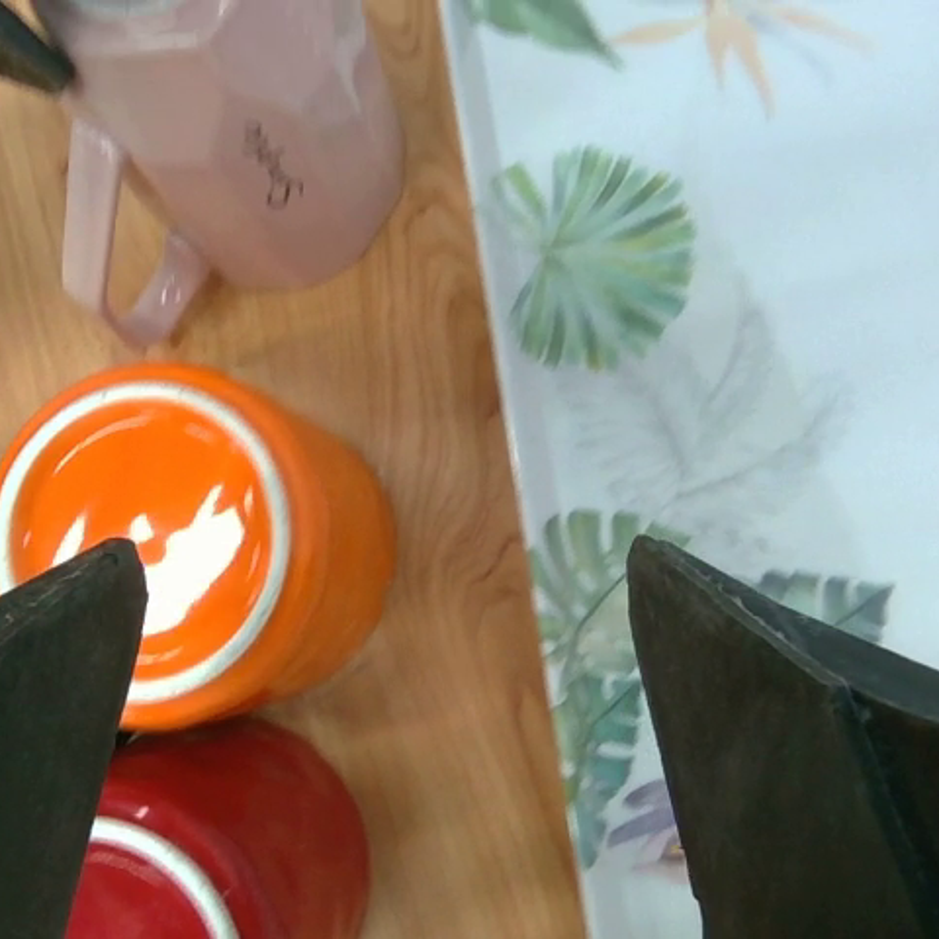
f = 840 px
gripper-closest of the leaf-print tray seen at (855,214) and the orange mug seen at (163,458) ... orange mug
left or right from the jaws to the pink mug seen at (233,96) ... left
